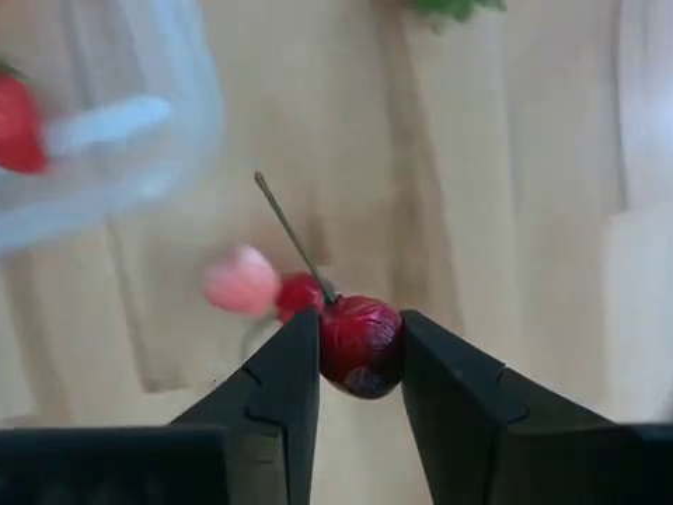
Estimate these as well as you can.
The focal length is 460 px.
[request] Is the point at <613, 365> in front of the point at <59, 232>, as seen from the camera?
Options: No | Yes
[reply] No
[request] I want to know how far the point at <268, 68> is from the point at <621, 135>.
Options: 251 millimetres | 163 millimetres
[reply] 163 millimetres
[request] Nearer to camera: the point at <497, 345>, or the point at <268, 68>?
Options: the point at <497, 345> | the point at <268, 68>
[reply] the point at <268, 68>
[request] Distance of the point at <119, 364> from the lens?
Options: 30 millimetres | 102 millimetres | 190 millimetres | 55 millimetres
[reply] 190 millimetres
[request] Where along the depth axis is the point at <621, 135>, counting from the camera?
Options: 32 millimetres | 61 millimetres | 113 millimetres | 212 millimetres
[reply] 212 millimetres
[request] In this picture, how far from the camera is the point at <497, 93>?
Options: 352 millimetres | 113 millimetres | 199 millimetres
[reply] 199 millimetres
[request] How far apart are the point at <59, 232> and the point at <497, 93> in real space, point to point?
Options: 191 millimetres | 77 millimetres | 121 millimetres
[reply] 191 millimetres
